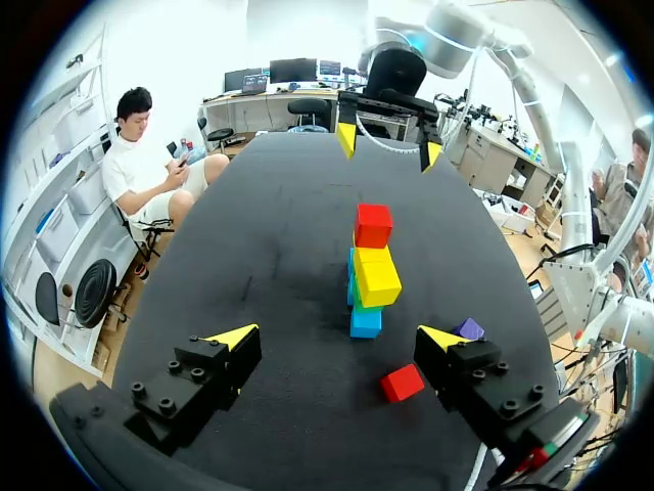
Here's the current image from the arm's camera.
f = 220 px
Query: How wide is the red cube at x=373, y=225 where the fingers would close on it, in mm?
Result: The real-world width of the red cube at x=373, y=225 is close to 33 millimetres.
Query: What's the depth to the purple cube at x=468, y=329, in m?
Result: The camera is separated from the purple cube at x=468, y=329 by 0.210 metres.
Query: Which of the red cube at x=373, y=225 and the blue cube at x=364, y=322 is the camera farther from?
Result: Between the red cube at x=373, y=225 and the blue cube at x=364, y=322, the object deeper in the scene is the blue cube.
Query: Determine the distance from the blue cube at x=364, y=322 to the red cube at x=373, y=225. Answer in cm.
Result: The actual distance between the blue cube at x=364, y=322 and the red cube at x=373, y=225 is close to 10.2 centimetres.
